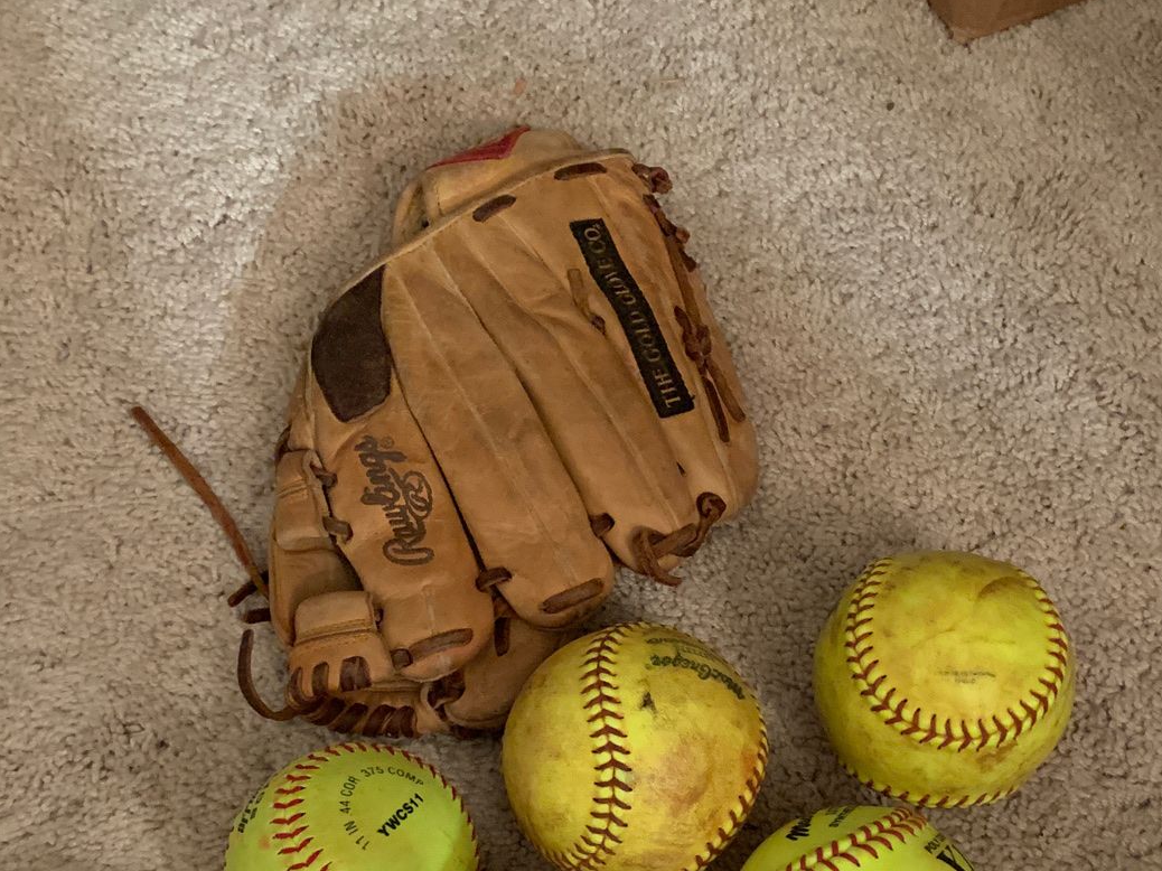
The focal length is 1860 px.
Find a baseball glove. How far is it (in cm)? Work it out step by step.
Pixel: (490, 439)
Edges: (327, 727), (649, 168)
Span in pixels = √((649 - 327)² + (727 - 168)²) = 645 px
Physical span ≈ 24.4 cm
Depth = focal length · physical span / span in pixels = 1860 · 24.4 / 645 = 70.4 cm
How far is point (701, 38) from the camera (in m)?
0.83
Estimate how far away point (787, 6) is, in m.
0.84
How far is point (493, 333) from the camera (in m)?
0.72
